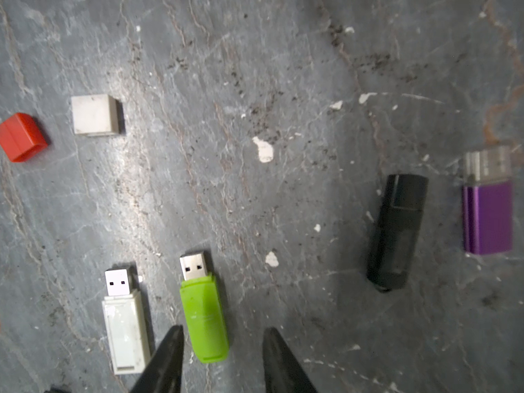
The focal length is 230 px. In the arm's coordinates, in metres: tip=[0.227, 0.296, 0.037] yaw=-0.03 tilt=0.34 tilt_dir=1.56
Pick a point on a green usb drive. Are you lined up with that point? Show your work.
Green usb drive: pixel (201, 313)
Spot straight below the gripper: (229, 299)
Error right in the picture ~ -0.014 m
Error up in the picture ~ -0.002 m
Picture right, in the arm's axes = (cos(yaw), sin(yaw)) = (cos(-0.03), sin(-0.03)) = (1.000, -0.030)
Picture up, in the arm's axes = (-sin(yaw), cos(yaw)) = (0.030, 1.000)
Move = error right * picture right + error up * picture up = -0.014 * (1.000, -0.030) + (-0.002) * (0.030, 1.000) = (-0.014, -0.002) m
New position = tip + move = (0.227, 0.296) + (-0.014, -0.002) = (0.213, 0.294) m
Length of the move = sqrt((-0.014)**2 + (-0.002)**2) = 0.014 m
Lined up (within 0.02 m)? 0.014 < 0.02, so yes
